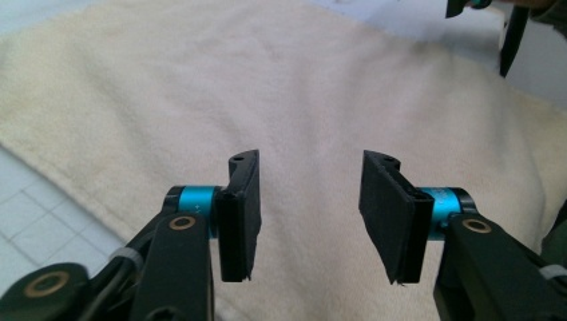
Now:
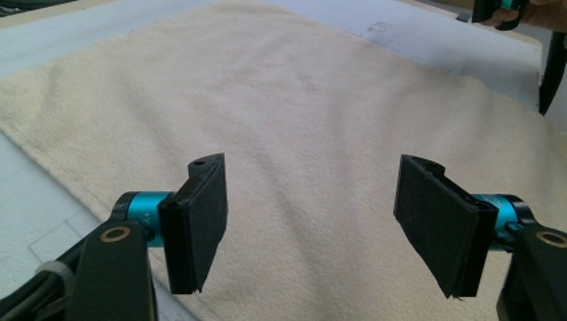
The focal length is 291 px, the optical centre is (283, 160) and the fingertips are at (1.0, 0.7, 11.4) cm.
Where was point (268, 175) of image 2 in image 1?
[231, 137]
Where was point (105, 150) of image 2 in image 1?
[62, 121]
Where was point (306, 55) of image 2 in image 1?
[272, 26]
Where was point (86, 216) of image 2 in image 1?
[44, 184]
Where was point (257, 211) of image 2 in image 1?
[220, 171]
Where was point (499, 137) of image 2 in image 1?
[458, 95]
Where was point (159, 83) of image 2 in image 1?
[119, 55]
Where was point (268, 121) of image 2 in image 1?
[232, 87]
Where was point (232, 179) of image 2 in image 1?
[196, 143]
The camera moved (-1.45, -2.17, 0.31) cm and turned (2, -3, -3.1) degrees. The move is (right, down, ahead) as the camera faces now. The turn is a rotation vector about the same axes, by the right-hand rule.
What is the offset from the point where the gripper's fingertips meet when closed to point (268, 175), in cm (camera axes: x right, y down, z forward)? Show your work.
Match in image 1: (231, 137)
Lens distortion: small
Corrected for the turn = (231, 137) rotated by (-2, 3, 3.1) degrees = (248, 145)
Shift in y = 145 - 175 = -30 px
Pixels from centre = 145 - 160 = -15 px
Depth = (focal length · move down - pixels from centre · move ahead) / shift = (291 · (-2.17) - (-15) · 0.31) / (-30) = (-631.47 - (-4.65)) / (-30) = -626.82 / (-30) = 20.9 cm
Right of the camera = (x - centre x) · depth / focal length = (268 - 283) · 20.9 / 291 = -1.1 cm
Down from the camera = (y - centre y) · depth / focal length = (175 - 160) · 20.9 / 291 = 1.1 cm
From the fingertips = (right, down, depth) - fingertips = (-1.1, 1.1, 20.9) - (1.0, 0.7, 11.4) = (-2.1, 0.4, 9.5) cm
Would the fingertips close on that exact spot? no
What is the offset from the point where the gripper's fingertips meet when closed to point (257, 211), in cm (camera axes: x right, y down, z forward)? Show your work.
Match in image 1: (220, 171)
Lens distortion: small
Corrected for the turn = (220, 171) rotated by (-2, 3, 3.1) degrees = (235, 178)
Shift in y = 178 - 211 = -33 px
Pixels from centre = 178 - 160 = 18 px
Depth = (focal length · move down - pixels from centre · move ahead) / shift = (291 · (-2.17) - 18 · 0.31) / (-33) = (-631.47 - 5.58) / (-33) = -637.05 / (-33) = 19.3 cm
Right of the camera = (x - centre x) · depth / focal length = (257 - 283) · 19.3 / 291 = -1.7 cm
Down from the camera = (y - centre y) · depth / focal length = (211 - 160) · 19.3 / 291 = 3.4 cm
From the fingertips = (right, down, depth) - fingertips = (-1.7, 3.4, 19.3) - (1.0, 0.7, 11.4) = (-2.7, 2.7, 7.9) cm
Would the fingertips close on that exact spot? no
